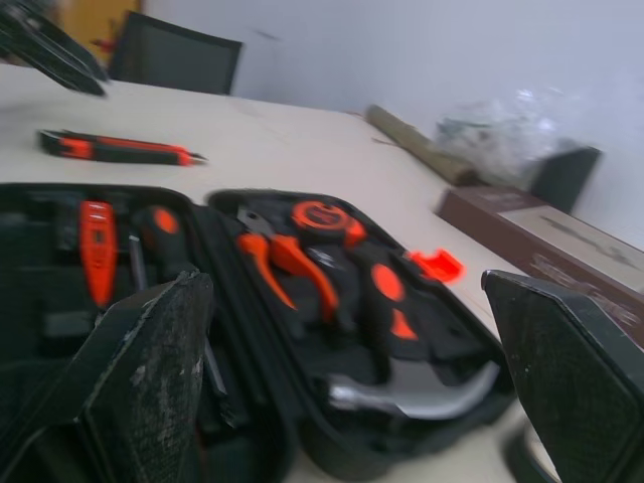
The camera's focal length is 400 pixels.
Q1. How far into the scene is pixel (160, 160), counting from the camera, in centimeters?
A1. 43 cm

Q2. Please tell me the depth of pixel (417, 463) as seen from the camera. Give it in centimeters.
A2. 20 cm

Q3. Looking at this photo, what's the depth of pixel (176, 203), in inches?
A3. 12 in

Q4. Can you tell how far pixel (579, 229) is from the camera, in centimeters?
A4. 50 cm

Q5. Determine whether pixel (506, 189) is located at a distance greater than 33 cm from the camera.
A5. Yes

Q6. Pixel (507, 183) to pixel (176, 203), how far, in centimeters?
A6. 54 cm

